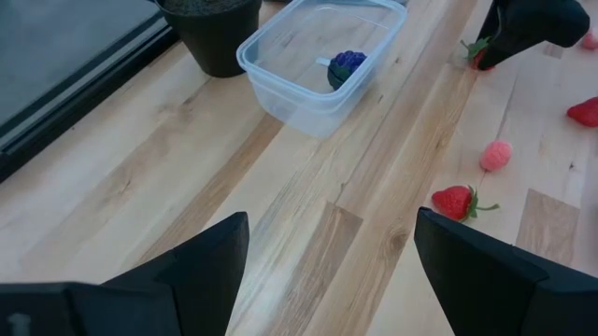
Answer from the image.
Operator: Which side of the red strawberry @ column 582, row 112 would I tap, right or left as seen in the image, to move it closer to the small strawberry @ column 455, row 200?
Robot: right
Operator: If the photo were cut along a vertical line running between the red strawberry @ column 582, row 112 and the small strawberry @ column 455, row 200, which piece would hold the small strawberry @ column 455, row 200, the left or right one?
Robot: left
